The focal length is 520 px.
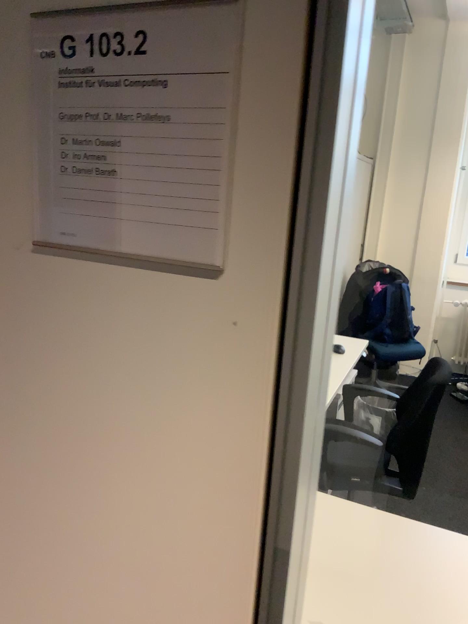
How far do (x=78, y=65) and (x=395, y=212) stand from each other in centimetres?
437

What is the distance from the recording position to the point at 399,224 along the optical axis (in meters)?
4.53

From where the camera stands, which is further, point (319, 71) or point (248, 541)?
point (248, 541)

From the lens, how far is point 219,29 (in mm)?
422

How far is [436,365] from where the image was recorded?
1.02 meters

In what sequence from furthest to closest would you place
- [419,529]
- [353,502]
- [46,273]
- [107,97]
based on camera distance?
[353,502]
[419,529]
[46,273]
[107,97]

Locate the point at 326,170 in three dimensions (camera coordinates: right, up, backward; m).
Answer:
(0.07, 0.10, -0.40)

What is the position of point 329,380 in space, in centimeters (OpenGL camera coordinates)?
(19, -15, -105)

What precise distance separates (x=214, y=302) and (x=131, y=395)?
135mm

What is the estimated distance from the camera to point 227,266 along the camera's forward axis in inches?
17.7

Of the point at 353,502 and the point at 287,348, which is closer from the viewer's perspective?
the point at 287,348

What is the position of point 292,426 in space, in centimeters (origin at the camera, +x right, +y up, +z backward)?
(5, -11, -46)

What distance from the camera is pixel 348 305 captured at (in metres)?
1.95

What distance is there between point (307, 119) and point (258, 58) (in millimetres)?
64

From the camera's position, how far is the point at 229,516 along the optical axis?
19.6 inches

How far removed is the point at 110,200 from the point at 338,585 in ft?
3.39

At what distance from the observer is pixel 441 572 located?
47.8 inches

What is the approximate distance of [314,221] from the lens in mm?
415

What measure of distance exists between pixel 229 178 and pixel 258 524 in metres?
0.32

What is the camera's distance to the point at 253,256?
1.45 ft

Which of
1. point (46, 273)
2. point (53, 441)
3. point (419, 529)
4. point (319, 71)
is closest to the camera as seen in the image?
point (319, 71)

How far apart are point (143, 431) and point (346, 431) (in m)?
1.70

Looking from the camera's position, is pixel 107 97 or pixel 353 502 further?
pixel 353 502
